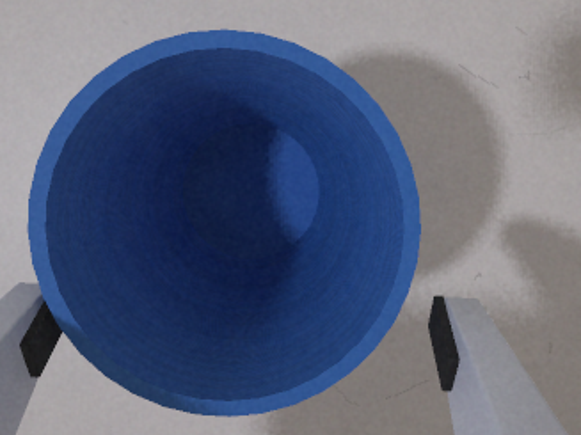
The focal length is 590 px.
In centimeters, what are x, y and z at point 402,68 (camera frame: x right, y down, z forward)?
(3.5, -4.6, 18.1)

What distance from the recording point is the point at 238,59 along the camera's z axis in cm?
10.6

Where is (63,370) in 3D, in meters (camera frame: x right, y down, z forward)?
(-0.073, 0.049, 0.192)

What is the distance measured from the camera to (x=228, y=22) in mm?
179

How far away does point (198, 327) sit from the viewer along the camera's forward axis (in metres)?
0.133

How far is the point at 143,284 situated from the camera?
0.438ft

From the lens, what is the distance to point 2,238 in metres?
0.187

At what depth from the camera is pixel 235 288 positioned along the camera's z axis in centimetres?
16.0

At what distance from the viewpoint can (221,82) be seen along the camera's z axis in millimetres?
124

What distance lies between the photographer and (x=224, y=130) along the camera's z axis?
179 millimetres
